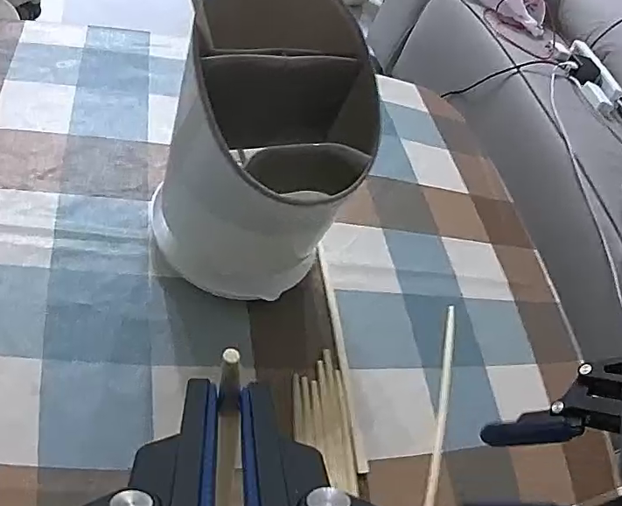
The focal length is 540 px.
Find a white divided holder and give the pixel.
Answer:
[266, 159]

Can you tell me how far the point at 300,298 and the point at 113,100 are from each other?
0.230 m

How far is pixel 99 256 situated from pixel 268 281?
11.1 cm

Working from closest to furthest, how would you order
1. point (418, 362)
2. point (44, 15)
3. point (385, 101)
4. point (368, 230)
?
1. point (418, 362)
2. point (368, 230)
3. point (385, 101)
4. point (44, 15)

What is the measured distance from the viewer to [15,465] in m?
0.233

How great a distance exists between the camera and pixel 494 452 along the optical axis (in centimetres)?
36.3

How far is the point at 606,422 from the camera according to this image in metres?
0.239

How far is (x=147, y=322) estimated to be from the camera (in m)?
0.316

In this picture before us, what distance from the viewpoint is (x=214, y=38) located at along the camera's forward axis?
26.0 cm

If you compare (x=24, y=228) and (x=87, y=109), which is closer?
(x=24, y=228)

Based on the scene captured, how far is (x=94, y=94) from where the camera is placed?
0.416 metres

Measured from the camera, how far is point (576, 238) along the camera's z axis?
72.8cm

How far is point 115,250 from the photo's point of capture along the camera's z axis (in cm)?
33.6

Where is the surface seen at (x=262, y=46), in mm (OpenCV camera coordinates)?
(-24, -114, 284)

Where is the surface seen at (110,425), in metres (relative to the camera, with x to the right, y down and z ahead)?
(-0.107, 0.095, 0.269)

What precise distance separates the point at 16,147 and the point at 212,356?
215 mm

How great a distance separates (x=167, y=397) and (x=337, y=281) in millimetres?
156

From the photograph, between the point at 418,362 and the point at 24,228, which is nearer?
the point at 24,228
